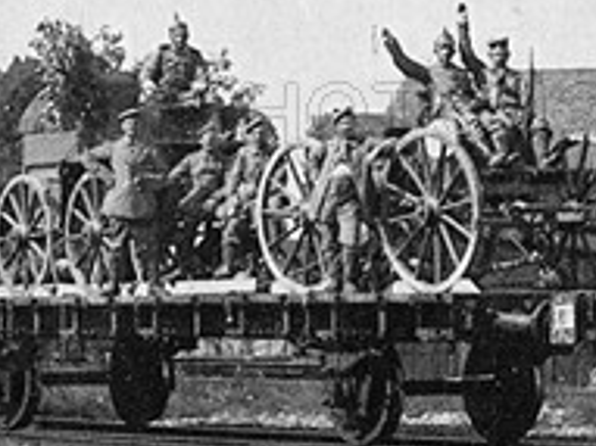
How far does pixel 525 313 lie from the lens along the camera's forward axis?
1905 cm

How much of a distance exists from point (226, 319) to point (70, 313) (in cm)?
196

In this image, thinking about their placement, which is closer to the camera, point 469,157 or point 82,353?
point 469,157

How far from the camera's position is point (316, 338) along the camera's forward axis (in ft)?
68.7

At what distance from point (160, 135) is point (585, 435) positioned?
461 cm

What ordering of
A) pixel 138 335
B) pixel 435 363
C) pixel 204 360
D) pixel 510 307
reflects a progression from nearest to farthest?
pixel 510 307, pixel 138 335, pixel 435 363, pixel 204 360

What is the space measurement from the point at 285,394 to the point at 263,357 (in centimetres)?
619

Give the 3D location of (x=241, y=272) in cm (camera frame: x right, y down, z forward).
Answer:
(-48, 43, 2287)

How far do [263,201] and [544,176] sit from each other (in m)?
2.79

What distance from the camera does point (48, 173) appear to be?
82.9ft

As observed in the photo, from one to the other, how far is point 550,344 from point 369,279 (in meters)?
1.75

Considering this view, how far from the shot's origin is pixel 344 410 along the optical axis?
20738 millimetres

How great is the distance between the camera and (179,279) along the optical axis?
76.5 feet

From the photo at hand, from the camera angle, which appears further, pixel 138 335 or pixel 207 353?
pixel 207 353

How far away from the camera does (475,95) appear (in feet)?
66.5

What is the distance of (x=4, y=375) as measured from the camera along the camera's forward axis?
24.5 metres

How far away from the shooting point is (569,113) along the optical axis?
188 ft

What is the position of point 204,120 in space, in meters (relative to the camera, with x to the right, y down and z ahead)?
(-0.84, -0.93, 24.24)

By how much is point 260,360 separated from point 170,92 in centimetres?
1268

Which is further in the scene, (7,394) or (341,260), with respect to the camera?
(7,394)

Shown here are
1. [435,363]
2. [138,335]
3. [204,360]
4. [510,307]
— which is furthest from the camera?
[204,360]

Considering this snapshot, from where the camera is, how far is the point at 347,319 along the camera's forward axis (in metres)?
20.4

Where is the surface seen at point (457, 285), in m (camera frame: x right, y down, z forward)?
(1.13, 0.44, 19.02)
